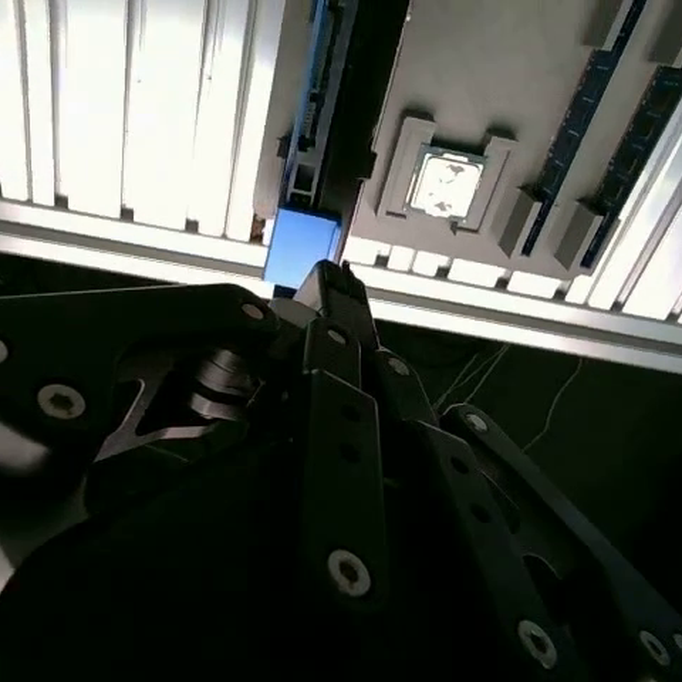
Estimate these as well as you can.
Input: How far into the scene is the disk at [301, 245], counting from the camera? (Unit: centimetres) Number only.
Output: 18
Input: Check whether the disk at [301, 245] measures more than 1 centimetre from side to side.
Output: yes
